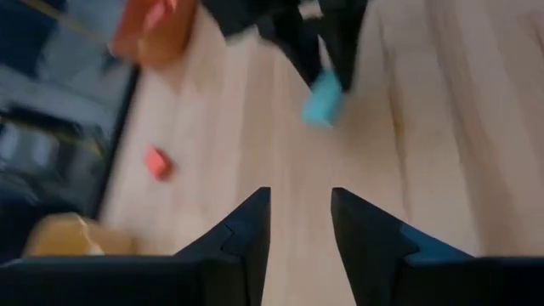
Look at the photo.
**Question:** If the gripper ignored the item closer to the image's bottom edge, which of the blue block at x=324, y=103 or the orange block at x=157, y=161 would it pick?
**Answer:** the blue block

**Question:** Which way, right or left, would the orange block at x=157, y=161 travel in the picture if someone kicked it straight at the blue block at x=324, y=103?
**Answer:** right

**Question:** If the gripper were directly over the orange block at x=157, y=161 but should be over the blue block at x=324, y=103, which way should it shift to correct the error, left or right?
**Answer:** right

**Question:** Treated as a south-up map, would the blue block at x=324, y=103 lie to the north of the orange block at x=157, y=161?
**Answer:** no

